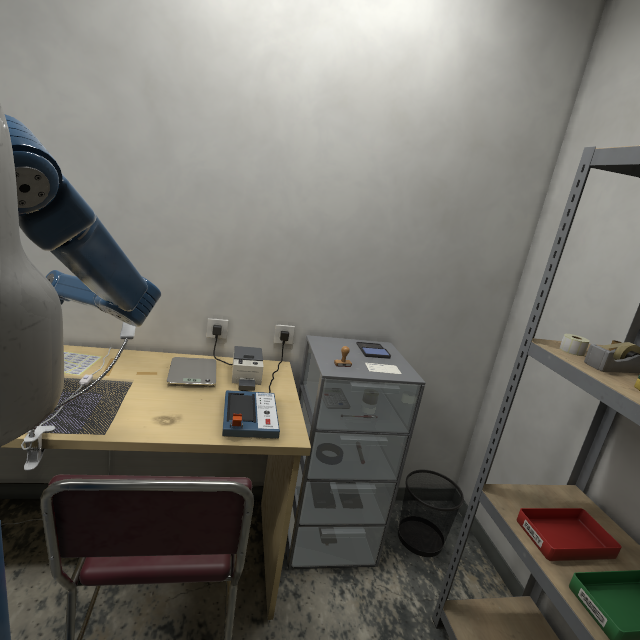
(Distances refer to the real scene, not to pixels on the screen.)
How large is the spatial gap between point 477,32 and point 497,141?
1.294 ft

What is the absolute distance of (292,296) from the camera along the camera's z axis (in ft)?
5.797

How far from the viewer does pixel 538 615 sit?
1591 mm

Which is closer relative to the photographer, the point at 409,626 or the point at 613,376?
the point at 613,376

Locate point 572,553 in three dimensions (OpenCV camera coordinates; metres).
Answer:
(0.688, 0.636, 1.149)

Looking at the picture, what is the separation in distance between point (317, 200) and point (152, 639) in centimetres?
163.9

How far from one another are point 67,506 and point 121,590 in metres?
0.892

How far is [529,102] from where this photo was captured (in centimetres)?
167.4

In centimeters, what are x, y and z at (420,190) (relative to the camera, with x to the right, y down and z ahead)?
(40.8, -52.6, 171.4)

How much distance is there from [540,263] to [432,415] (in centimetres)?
86.1

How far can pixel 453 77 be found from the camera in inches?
62.80

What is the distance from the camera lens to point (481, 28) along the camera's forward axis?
1557 mm

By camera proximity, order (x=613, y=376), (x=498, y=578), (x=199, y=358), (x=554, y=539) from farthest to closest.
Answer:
(x=498, y=578) → (x=199, y=358) → (x=554, y=539) → (x=613, y=376)

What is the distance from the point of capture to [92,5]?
1341 millimetres

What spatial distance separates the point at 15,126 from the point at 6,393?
423mm

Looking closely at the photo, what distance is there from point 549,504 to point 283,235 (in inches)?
52.44

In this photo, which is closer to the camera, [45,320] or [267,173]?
[45,320]

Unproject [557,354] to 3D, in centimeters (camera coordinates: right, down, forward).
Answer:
(64.7, 9.4, 115.0)

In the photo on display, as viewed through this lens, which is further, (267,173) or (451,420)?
(451,420)

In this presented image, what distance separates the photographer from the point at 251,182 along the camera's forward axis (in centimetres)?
159.4

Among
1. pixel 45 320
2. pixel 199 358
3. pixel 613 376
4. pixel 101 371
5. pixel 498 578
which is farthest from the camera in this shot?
pixel 498 578

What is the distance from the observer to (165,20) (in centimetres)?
138.6

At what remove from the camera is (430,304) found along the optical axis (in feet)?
6.197
